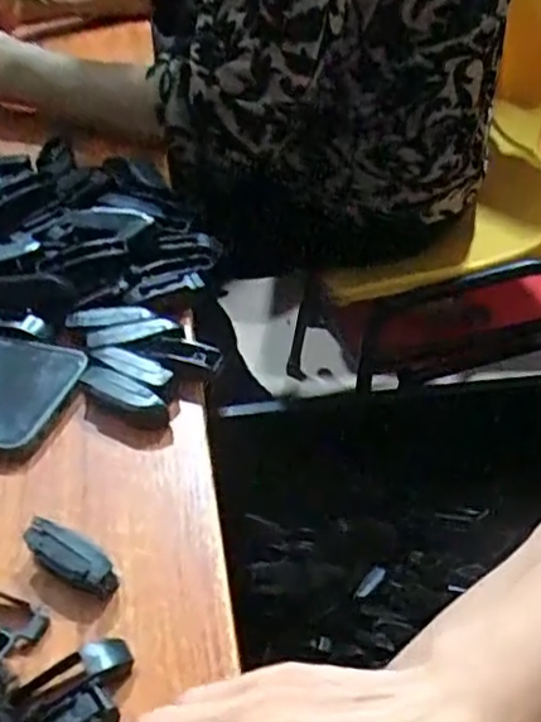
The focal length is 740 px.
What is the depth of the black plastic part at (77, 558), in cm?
33.9
